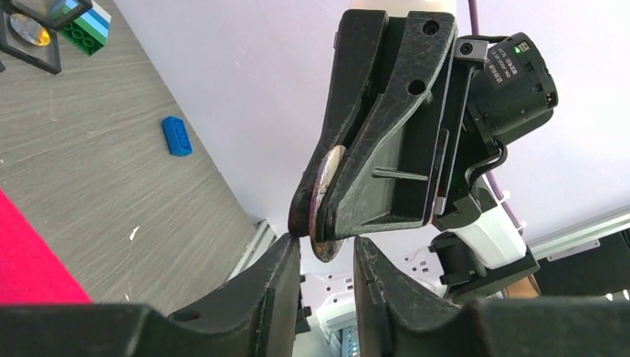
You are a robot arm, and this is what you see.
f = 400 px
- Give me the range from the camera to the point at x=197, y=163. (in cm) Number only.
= 73.8
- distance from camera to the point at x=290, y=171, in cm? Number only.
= 81.3
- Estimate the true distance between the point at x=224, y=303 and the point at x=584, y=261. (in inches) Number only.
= 41.0
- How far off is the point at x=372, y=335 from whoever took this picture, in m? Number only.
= 0.083
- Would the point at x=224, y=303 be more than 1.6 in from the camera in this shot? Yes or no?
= yes
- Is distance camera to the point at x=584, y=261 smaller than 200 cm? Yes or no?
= yes
